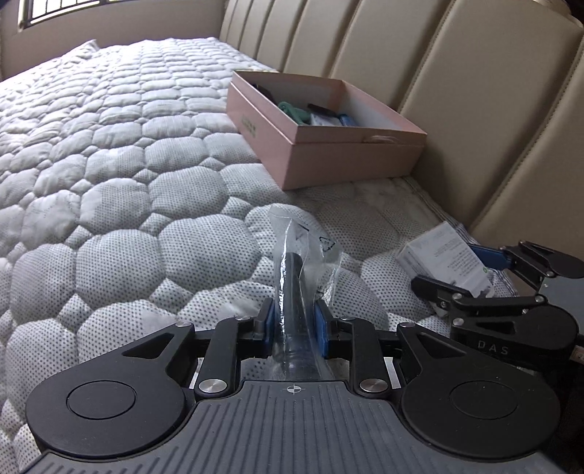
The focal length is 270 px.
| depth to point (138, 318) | 14 centimeters. |
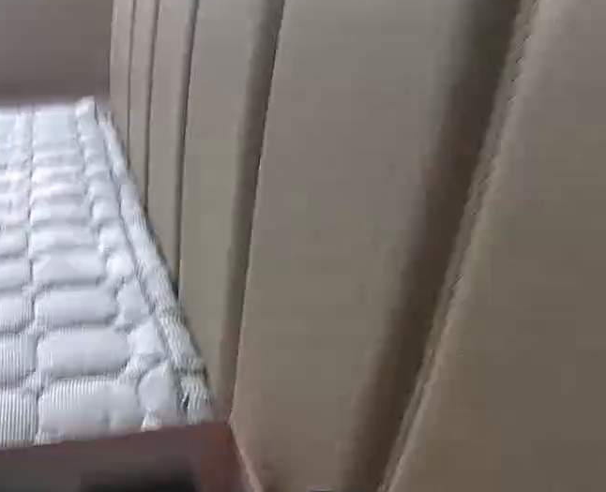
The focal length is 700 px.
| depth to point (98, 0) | 195 centimeters. |
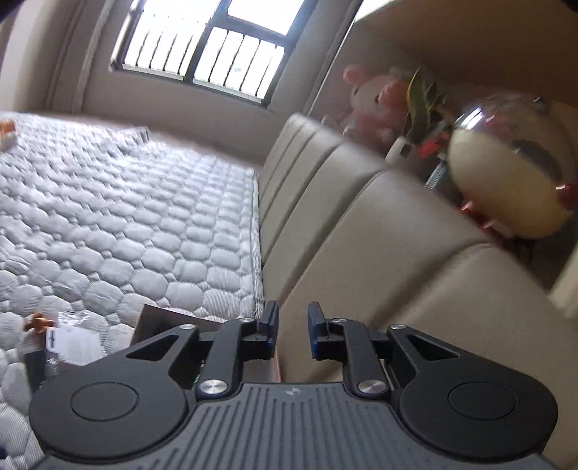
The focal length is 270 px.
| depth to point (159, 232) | 58 centimeters. |
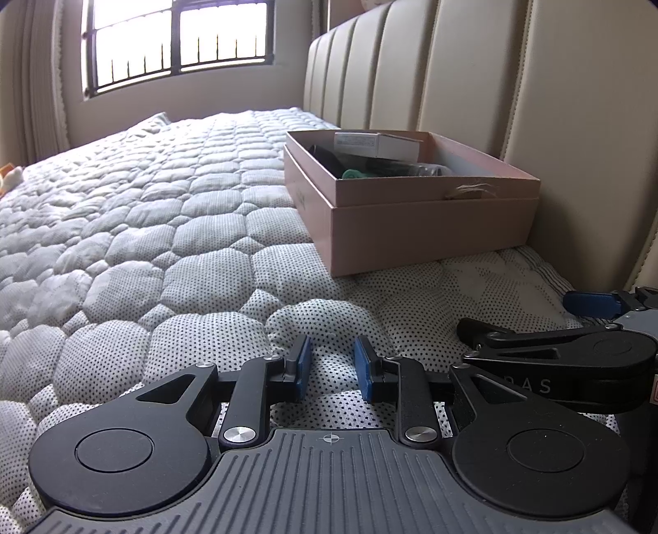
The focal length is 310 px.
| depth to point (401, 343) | 17 centimeters. |
